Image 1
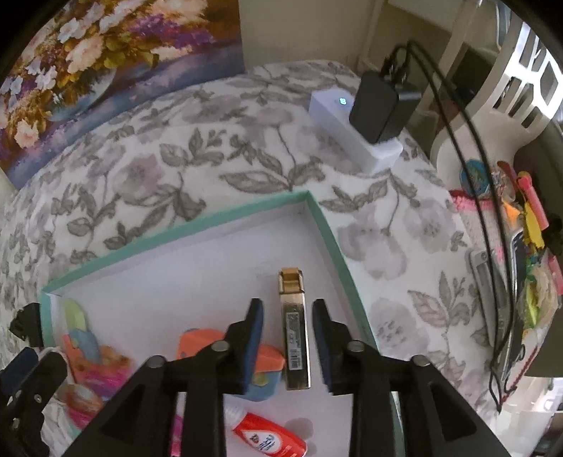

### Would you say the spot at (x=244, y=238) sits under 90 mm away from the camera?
No

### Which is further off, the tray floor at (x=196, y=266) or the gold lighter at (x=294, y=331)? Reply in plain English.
The tray floor, I'd say.

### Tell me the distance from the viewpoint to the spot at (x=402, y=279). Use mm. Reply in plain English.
That's 161 mm.

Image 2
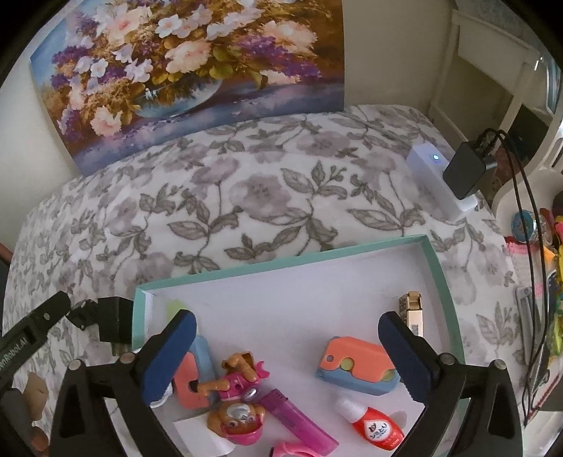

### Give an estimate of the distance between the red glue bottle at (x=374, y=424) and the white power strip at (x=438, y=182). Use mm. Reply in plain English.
267 mm or so.

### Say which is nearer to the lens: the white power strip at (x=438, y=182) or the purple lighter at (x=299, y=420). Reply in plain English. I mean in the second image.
The purple lighter, by the look of it.

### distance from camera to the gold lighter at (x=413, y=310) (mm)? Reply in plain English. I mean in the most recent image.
Roughly 150 mm from the viewpoint.

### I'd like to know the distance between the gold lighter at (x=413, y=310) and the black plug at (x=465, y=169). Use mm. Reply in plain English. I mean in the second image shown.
That's roughly 165 mm.

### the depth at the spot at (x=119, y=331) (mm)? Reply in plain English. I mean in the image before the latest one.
131 mm or so.

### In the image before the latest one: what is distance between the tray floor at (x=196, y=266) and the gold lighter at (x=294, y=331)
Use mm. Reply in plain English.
87 mm or so.

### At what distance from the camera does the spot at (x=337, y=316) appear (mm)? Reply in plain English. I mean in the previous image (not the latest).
It's 146 mm away.

